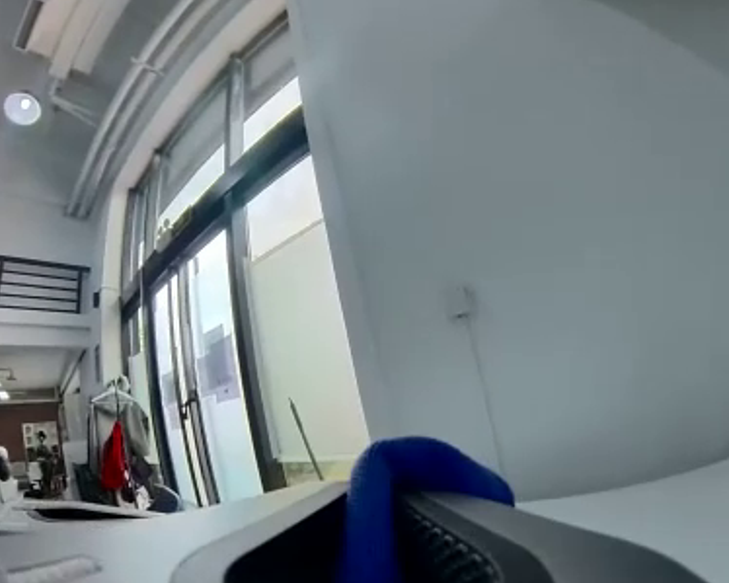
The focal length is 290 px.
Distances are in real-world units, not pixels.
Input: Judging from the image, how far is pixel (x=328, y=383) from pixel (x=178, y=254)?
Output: approximately 185.9 centimetres
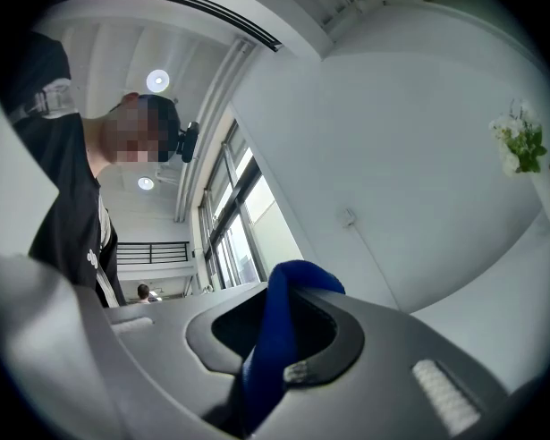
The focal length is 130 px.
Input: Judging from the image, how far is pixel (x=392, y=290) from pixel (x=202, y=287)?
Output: approximately 404.9 centimetres
